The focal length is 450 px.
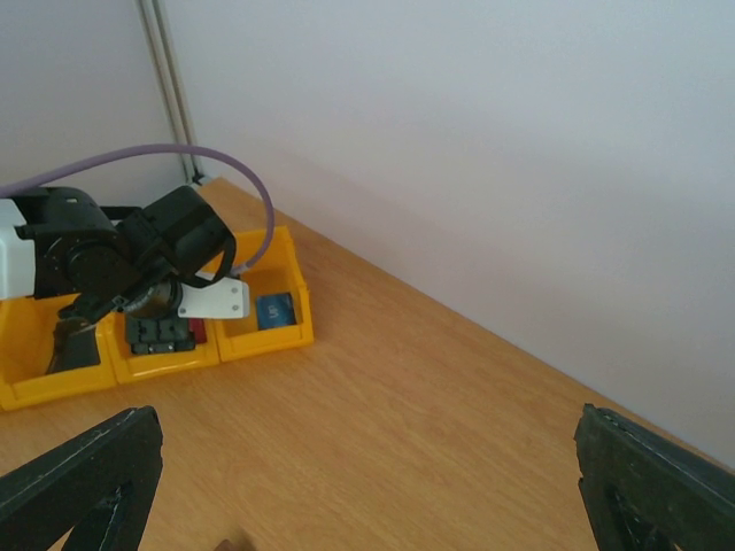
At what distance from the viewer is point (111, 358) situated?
1.728ft

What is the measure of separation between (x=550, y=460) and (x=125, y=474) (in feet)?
1.806

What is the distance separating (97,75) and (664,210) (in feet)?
2.508

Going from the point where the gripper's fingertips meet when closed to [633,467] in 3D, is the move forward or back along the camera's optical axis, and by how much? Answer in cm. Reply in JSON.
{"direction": "back", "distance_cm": 2.1}

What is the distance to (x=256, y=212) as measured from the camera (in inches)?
31.68

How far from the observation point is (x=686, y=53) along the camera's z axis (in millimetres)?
346

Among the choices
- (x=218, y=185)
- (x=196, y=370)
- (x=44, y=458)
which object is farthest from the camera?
(x=218, y=185)

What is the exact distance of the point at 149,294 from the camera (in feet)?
1.332

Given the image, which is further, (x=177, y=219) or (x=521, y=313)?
(x=521, y=313)

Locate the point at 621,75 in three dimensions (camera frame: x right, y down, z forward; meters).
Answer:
(0.219, -0.167, 0.380)

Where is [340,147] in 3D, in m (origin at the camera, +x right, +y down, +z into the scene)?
(-0.033, -0.174, 0.629)

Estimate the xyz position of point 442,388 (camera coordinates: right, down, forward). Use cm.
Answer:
(10.2, 15.1, 58.6)

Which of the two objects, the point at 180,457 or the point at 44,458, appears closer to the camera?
the point at 44,458

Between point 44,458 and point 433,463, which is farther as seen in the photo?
point 433,463

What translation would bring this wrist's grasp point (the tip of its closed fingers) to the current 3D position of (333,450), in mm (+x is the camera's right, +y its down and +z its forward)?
(-36, 173, 428)

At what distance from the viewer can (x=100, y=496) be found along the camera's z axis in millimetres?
75

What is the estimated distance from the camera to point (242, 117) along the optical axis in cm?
72.4

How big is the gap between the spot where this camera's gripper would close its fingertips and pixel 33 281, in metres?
0.322

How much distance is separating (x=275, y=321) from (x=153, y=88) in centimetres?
45.7

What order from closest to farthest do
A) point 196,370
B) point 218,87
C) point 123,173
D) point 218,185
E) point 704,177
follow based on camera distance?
point 704,177 → point 196,370 → point 218,87 → point 123,173 → point 218,185

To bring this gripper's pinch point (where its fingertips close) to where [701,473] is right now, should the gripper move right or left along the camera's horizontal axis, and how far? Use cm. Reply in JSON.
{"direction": "right", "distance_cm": 4.7}

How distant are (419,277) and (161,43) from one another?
1.807 ft

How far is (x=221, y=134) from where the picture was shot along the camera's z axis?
78.8 cm

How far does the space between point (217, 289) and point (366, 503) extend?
0.283 metres

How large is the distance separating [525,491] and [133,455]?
0.520 metres

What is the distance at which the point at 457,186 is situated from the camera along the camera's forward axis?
0.547m

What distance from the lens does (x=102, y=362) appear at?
525mm
